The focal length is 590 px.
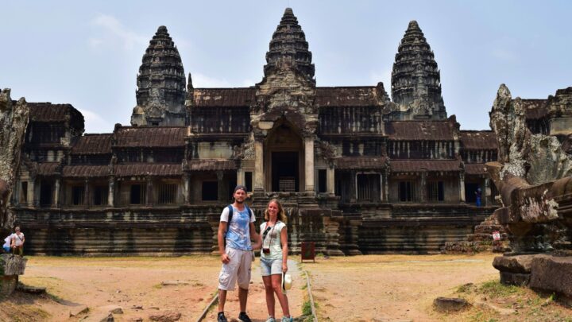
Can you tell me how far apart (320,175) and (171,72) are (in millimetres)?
35146

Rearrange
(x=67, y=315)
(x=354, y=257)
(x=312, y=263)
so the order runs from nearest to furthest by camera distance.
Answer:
(x=67, y=315) < (x=312, y=263) < (x=354, y=257)

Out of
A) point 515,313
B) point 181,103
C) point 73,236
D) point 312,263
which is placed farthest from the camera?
point 181,103

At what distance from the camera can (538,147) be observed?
11484mm

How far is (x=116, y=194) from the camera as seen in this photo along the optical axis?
38906 mm

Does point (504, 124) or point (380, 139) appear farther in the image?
point (380, 139)

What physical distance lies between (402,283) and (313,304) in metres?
4.68

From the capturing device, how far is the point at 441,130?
40.5 meters

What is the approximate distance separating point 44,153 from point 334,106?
2009 cm

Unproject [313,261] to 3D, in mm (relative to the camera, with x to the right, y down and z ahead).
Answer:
(1055, 3852, 22672)

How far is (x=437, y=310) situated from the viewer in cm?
994

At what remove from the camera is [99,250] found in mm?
30297

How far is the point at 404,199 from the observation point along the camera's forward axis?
38938mm

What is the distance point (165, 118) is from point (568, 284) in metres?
58.1

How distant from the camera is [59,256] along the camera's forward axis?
3008 centimetres

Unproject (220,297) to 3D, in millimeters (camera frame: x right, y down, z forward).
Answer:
(-957, 1995, 8602)

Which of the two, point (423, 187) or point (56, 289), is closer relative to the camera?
point (56, 289)

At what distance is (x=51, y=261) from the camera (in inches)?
1010

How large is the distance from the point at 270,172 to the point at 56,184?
1466 cm

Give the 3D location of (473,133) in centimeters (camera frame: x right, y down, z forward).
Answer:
(1310, -195, 4125)

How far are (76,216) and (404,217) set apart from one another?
69.6 ft

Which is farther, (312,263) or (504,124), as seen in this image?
(312,263)

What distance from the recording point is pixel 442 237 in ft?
97.0
